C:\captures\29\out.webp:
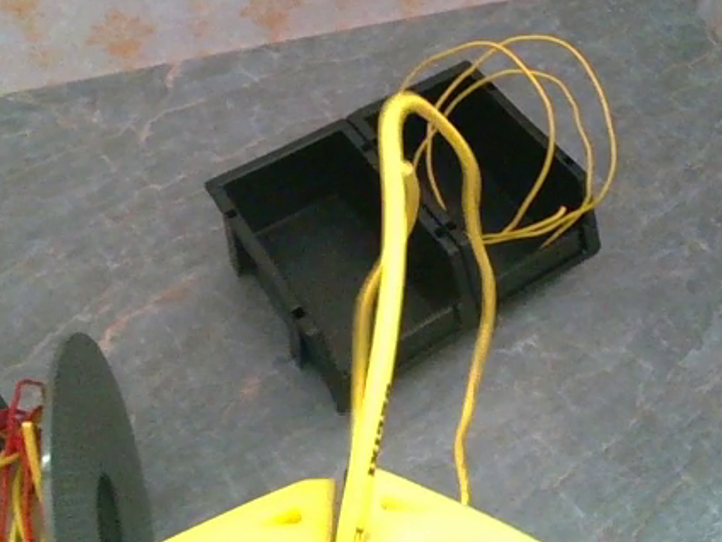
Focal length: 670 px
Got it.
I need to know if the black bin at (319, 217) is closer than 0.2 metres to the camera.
no
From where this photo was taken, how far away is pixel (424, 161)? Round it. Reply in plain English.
Maybe 0.57 metres.
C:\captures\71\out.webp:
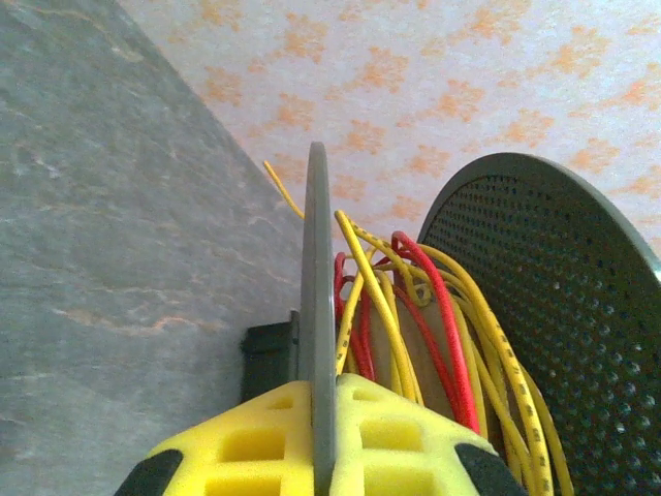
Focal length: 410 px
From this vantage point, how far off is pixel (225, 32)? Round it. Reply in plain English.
It's roughly 0.45 metres from the lens.
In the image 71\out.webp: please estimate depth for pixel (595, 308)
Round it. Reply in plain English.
Looks like 0.10 metres.
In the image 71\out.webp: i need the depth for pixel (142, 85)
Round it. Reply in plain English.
0.44 metres.
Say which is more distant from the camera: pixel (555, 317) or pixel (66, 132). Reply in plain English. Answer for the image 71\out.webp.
Pixel (66, 132).
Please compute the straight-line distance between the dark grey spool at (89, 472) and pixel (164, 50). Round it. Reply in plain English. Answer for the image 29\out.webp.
Around 0.45 metres, point to point.
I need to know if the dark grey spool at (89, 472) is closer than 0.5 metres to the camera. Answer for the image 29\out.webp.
yes
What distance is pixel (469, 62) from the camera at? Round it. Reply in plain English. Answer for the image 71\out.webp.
Estimated at 0.44 metres.
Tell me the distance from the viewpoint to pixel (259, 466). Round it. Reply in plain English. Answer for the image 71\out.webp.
Pixel (259, 466) sits about 0.06 metres away.
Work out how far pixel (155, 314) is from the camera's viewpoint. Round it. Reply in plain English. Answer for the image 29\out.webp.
Maybe 0.50 metres.
